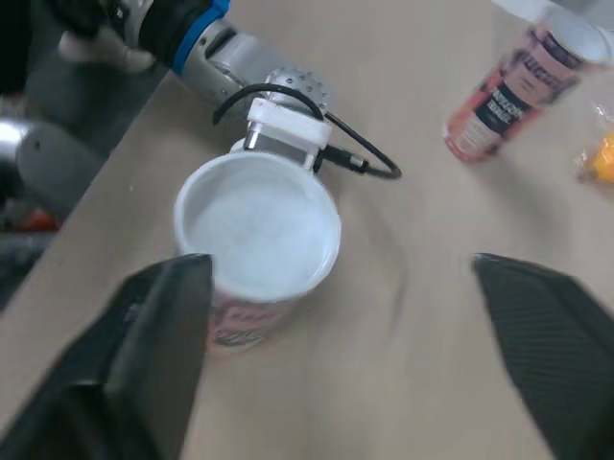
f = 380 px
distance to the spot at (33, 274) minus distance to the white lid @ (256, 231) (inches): 3.6
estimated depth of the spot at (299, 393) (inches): 10.3
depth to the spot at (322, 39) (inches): 16.5
